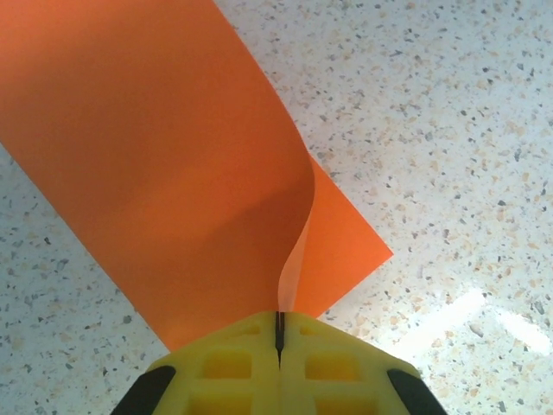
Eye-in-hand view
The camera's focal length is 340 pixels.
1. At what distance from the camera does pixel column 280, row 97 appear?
~14.3 cm
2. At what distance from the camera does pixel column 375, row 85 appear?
~14.2 cm
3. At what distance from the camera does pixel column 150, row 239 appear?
~13.7 cm
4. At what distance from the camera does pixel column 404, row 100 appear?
~14.1 cm
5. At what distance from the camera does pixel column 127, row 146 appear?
~14.1 cm
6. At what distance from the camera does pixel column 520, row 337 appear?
~13.2 cm
